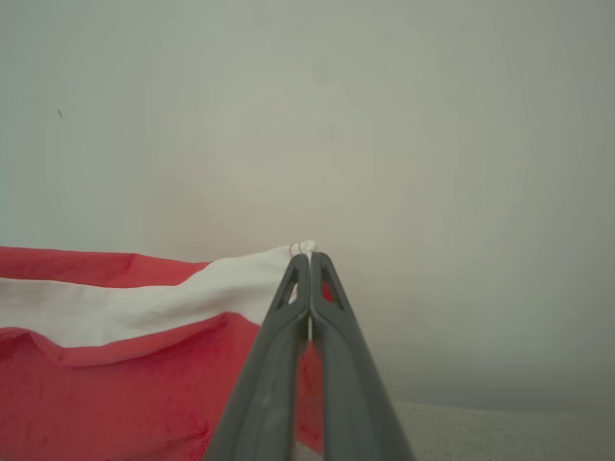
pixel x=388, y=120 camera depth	275 mm
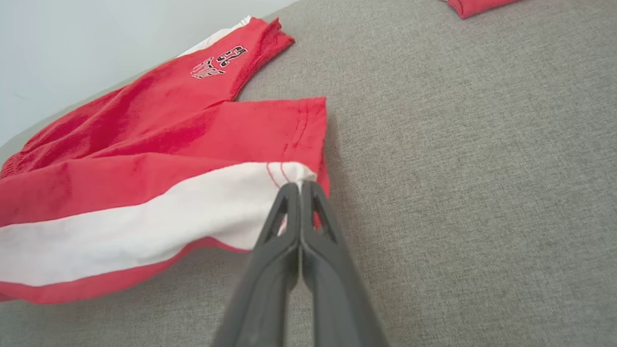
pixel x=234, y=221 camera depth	151 mm
